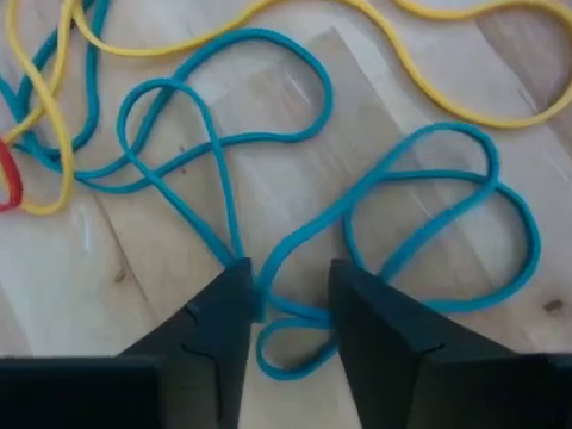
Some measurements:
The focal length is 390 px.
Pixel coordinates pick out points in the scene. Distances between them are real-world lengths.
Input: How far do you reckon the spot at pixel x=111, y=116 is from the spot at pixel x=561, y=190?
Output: ~127 millimeters
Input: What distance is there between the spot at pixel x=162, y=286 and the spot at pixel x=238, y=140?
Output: ~49 millimeters
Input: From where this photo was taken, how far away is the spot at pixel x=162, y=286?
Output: ~115 millimeters
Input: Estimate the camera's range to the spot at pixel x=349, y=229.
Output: ~108 millimeters
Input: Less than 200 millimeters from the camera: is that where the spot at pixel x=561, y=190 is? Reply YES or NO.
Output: YES
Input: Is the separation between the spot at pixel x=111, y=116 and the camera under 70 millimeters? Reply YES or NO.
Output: NO
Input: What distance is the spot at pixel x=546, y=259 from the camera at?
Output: ~102 millimeters
